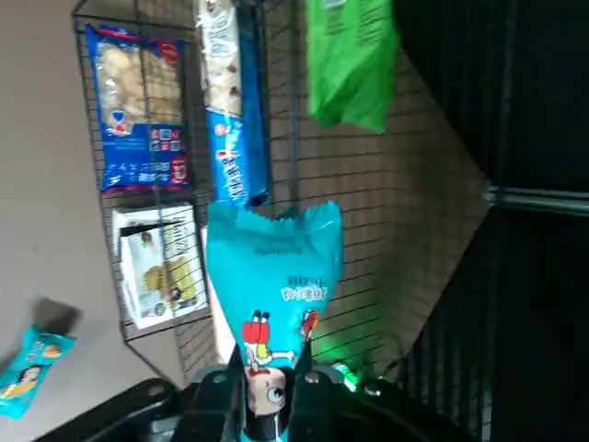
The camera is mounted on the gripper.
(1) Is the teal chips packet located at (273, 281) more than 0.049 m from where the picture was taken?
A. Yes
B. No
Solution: A
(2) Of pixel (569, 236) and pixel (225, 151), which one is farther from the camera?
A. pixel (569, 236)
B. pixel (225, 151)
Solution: A
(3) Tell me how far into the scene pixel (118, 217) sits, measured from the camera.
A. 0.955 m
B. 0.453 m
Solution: B
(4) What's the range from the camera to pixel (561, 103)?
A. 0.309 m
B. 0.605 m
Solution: B
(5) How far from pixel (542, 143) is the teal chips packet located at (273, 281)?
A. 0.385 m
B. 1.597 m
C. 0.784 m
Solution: C
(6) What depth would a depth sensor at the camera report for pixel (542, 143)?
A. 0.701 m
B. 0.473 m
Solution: A
